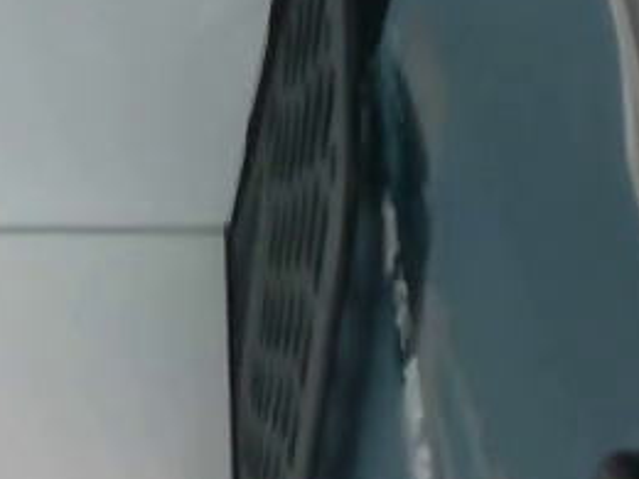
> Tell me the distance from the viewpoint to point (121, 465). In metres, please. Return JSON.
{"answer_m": 0.515}
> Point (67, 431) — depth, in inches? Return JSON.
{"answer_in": 20.4}
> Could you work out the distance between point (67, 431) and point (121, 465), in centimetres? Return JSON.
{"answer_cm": 2.3}
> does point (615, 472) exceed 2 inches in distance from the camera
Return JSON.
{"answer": true}
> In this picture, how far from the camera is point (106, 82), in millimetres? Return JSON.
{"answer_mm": 425}
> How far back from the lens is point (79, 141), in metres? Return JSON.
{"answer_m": 0.462}
